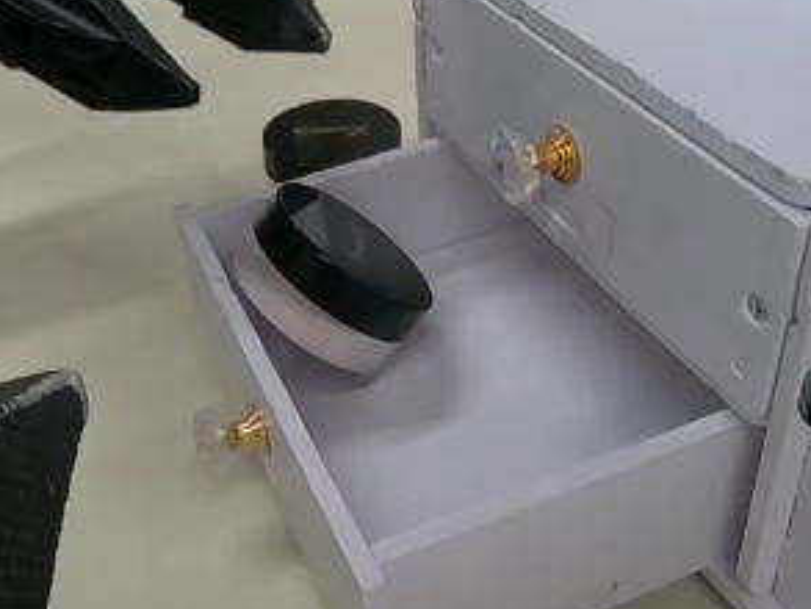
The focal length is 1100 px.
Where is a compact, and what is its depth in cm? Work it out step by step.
Pixel: (316, 269)
Edges: (254, 222), (405, 340)
Size in pixels = sqrt((405 - 254)^2 + (340 - 222)^2) = 192 px
True size ≈ 5.0 cm
Depth = focal length * true size / size in pixels = 1100 * 5.0 / 192 = 28.6 cm
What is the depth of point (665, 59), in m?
0.230
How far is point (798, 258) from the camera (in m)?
0.195
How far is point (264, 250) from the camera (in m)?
0.289
